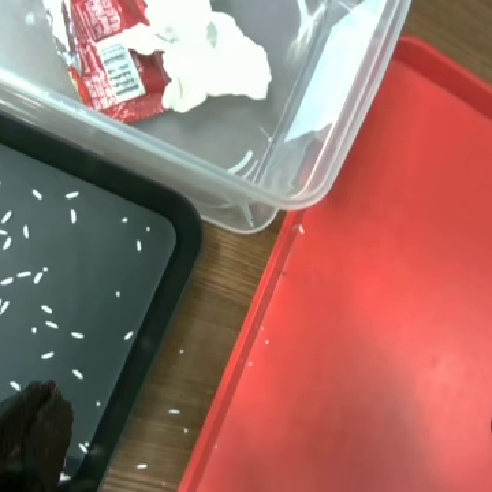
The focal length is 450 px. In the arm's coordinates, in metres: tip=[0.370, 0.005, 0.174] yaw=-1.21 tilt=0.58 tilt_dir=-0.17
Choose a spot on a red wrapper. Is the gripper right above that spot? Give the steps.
Red wrapper: pixel (122, 81)
Going straight down, the gripper lands at: (185, 312)
Offset right in the picture ≈ -0.039 m
Offset up in the picture ≈ 0.130 m
Picture right, in the arm's axes = (cos(yaw), sin(yaw)) = (cos(-1.21), sin(-1.21)) = (0.353, -0.936)
Picture up, in the arm's axes = (-sin(yaw), cos(yaw)) = (0.936, 0.353)
Move = offset right × picture right + offset up × picture up = -0.039 × (0.353, -0.936) + 0.130 × (0.936, 0.353) = (0.108, 0.082) m
New position = tip + move = (0.370, 0.005) + (0.108, 0.082) = (0.478, 0.087) m
Distance to move = √(0.108² + 0.082²) = 0.136 m
Lined up (within 0.02 m)? 0.136 ≥ 0.02, so no
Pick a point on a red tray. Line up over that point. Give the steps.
Red tray: pixel (440, 286)
Going straight down, the gripper lands at: (185, 312)
Offset right in the picture ≈ 0.187 m
Offset up in the picture ≈ 0.015 m
Picture right, in the arm's axes = (cos(yaw), sin(yaw)) = (cos(-1.21), sin(-1.21)) = (0.353, -0.936)
Picture up, in the arm's axes = (-sin(yaw), cos(yaw)) = (0.936, 0.353)
Move = offset right × picture right + offset up × picture up = 0.187 × (0.353, -0.936) + 0.015 × (0.936, 0.353) = (0.080, -0.170) m
New position = tip + move = (0.370, 0.005) + (0.080, -0.170) = (0.450, -0.165) m
Distance to move = √(0.080² + (-0.170)²) = 0.188 m
Lined up before the move (within 0.02 m)? 0.188 ≥ 0.02, so no
